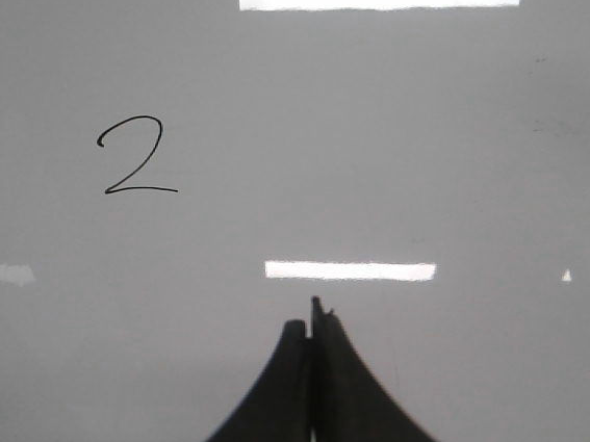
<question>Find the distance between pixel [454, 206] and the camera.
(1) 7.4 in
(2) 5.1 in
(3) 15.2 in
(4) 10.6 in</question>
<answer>3</answer>
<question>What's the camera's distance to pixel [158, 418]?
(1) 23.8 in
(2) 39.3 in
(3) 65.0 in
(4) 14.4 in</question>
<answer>4</answer>
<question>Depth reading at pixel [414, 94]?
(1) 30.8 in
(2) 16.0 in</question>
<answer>2</answer>
